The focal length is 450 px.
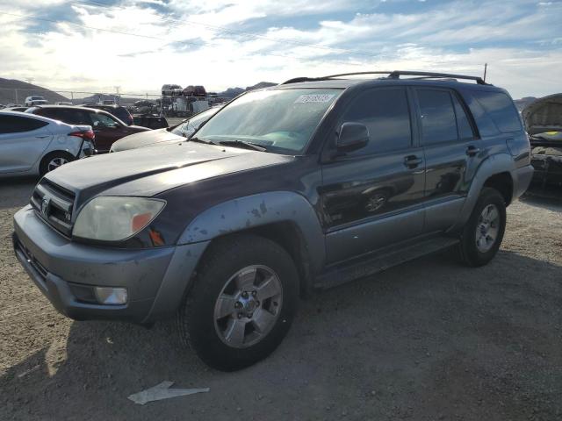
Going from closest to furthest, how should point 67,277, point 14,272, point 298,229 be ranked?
point 67,277, point 298,229, point 14,272

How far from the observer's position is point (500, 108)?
4891 millimetres

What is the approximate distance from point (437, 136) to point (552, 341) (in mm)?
1899

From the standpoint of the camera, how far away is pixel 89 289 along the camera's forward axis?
2.50 meters

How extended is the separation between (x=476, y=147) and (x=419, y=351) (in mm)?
2226

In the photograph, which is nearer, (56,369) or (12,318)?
(56,369)

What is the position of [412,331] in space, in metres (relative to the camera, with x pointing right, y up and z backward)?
(1.00, -0.92, -3.45)

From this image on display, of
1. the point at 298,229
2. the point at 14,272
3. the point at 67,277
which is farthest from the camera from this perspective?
the point at 14,272

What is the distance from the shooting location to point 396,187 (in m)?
3.62

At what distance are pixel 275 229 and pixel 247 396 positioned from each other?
104cm

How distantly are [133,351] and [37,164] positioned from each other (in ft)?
22.4

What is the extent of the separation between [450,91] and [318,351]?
2815 millimetres

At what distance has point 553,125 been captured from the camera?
938cm

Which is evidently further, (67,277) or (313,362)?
(313,362)

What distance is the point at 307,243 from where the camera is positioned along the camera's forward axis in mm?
3057

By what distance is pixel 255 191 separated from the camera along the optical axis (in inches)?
110

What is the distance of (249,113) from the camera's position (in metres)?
3.93

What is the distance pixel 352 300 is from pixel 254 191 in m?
1.70

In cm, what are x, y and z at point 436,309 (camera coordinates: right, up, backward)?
(132, -84, -384)

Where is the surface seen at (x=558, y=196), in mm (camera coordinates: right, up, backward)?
(4958, 259, -8109)

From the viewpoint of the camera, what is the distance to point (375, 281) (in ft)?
14.5

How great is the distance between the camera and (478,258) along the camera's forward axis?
15.4ft

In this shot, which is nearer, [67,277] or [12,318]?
[67,277]
